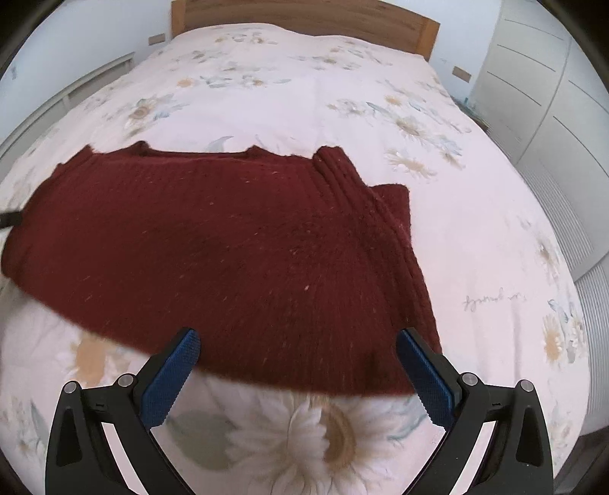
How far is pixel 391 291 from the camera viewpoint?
16.2 cm

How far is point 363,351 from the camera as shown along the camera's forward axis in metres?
0.144

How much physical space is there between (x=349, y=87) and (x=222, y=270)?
0.608m

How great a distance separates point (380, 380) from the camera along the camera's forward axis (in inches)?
5.41

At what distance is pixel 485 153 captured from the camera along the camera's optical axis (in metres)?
0.429

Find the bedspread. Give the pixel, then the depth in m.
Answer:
(475, 248), 0.231 m

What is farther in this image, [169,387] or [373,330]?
[373,330]

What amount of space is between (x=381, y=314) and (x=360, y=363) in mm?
38

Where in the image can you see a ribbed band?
[380,235]

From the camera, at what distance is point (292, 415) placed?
13.6cm

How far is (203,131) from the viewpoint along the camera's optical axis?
29.1 centimetres

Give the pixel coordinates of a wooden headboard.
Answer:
(304, 16)

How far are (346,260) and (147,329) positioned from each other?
158 mm

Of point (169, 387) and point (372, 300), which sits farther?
point (372, 300)

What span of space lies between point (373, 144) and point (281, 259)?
0.262 meters

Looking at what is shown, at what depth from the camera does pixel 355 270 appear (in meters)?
0.170

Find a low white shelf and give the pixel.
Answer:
(94,77)

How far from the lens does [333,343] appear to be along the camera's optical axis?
0.476ft

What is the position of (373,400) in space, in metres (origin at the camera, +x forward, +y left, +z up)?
(0.145, -0.053, -0.105)

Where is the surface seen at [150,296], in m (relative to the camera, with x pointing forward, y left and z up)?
(0.146, 0.112, -0.028)

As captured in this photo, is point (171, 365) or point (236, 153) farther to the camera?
point (236, 153)
